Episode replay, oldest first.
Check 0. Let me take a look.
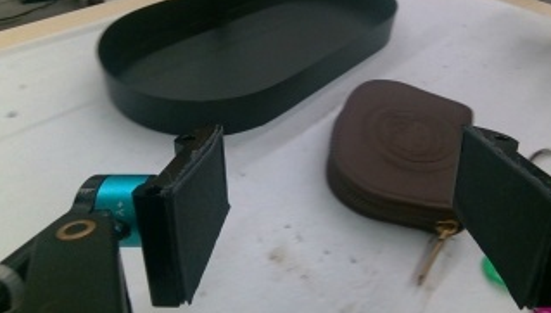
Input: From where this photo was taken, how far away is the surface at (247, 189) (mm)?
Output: 225 millimetres.
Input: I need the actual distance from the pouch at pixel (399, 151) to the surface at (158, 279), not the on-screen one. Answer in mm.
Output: 166 millimetres.
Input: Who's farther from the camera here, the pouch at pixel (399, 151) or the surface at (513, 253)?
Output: The pouch at pixel (399, 151).
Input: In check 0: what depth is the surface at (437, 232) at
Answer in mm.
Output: 198 millimetres.
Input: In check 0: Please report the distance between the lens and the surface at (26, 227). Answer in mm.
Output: 203 millimetres.
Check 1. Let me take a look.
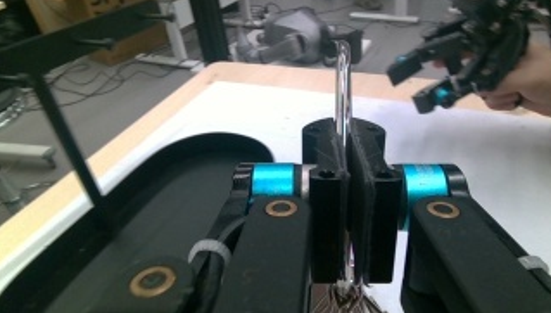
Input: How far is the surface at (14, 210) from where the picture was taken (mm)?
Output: 1158 millimetres.
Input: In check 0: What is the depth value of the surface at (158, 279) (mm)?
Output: 79 millimetres.
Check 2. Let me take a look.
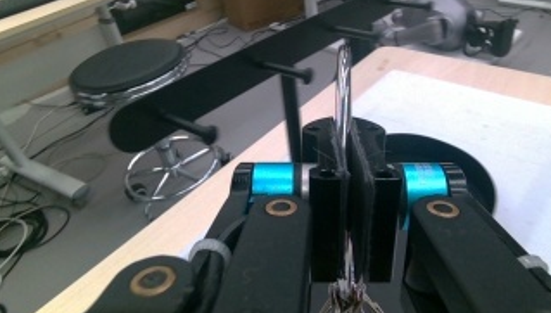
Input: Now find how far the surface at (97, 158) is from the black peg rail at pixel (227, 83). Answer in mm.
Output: 1554 millimetres.
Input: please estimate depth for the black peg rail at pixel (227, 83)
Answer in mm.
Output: 210 millimetres.
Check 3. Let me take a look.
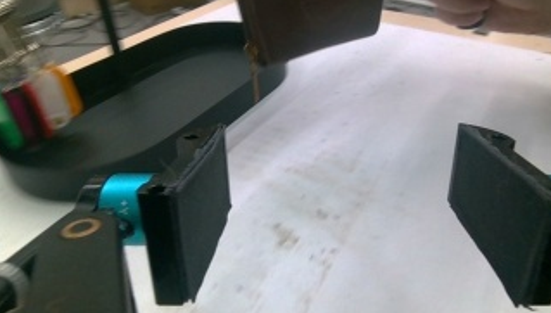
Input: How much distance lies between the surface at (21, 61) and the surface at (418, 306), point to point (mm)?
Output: 320 millimetres.
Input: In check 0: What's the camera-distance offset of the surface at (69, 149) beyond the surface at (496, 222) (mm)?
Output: 159 millimetres.
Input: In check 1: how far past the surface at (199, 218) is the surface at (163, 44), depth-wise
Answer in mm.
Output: 2174 millimetres.
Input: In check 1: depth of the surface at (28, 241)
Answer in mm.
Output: 413 millimetres.
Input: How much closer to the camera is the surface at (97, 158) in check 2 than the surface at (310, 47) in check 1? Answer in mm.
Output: 332 millimetres.
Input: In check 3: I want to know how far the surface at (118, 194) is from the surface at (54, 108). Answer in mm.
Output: 278 millimetres.
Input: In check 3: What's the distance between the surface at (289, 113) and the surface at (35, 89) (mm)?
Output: 205 millimetres.
